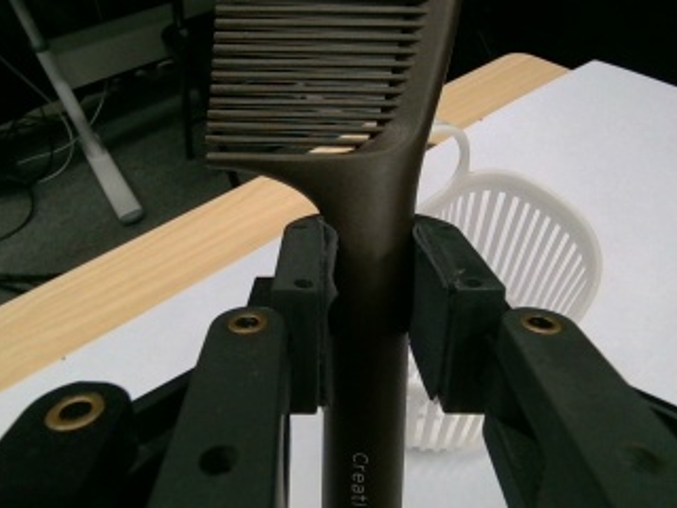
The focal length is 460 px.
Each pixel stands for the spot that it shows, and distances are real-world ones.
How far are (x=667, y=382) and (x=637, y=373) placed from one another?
1.6 centimetres

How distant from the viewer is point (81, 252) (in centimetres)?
129.3

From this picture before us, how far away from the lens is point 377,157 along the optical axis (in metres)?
0.096

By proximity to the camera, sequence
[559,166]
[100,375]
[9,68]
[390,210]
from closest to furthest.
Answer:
[390,210]
[100,375]
[559,166]
[9,68]

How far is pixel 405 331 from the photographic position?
0.103 meters

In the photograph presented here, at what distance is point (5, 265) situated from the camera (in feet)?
4.194

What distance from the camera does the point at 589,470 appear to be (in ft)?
0.157

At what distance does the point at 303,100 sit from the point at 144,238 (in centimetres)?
33.8

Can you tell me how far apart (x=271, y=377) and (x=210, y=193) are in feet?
4.739

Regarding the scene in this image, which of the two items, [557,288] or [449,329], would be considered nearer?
[449,329]

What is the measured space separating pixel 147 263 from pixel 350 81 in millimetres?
323

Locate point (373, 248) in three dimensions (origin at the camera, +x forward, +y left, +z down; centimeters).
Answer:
(9.8, -0.7, -0.1)

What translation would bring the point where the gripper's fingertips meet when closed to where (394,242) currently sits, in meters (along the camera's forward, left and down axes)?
(-0.013, -0.003, -0.005)

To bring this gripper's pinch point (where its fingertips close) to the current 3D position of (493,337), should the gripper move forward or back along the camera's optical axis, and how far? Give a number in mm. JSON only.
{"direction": "back", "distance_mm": 33}

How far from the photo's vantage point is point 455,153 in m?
0.417

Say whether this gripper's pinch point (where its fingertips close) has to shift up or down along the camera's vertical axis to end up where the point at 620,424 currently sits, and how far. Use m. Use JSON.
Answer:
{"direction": "down", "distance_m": 0.018}

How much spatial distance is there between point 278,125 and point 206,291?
0.248 meters

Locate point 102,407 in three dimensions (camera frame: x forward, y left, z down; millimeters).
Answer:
(61, 31, 20)

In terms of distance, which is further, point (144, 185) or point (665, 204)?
point (144, 185)

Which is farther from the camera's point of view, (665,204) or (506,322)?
(665,204)

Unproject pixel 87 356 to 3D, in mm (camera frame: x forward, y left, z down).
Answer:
(297, 164, 67)

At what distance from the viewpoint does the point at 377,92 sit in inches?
3.90

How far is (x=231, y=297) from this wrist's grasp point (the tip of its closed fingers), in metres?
0.230

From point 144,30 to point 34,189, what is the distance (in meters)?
0.629

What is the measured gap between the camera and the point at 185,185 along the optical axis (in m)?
1.474

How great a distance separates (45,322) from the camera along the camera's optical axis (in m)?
0.341

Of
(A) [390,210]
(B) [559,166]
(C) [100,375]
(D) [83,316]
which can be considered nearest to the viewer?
(A) [390,210]
